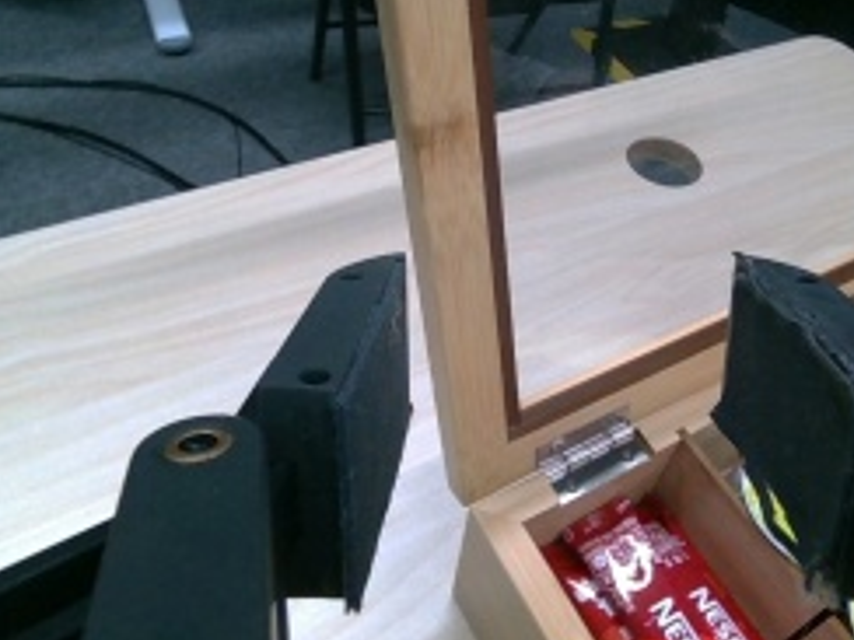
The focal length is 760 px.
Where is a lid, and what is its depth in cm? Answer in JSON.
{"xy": [712, 54], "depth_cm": 23.4}
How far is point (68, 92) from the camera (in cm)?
144.8
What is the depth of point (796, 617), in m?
0.239
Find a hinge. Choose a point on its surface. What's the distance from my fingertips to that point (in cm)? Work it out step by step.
Where the fingertips would meet: at (572, 330), depth: about 11.4 cm
Hinge: at (603, 445), depth: about 25.7 cm
Ahead = object depth - fingertip depth = 25.7 - 11.4 = 14.3 cm
Right of the fingertips: about 2.3 cm
Down from the fingertips: about 4.9 cm
Distance = sqrt(ahead^2 + right^2 + down^2) = sqrt(14.3^2 + 2.3^2 + 4.9^2) = 15.3 cm
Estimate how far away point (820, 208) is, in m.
0.294
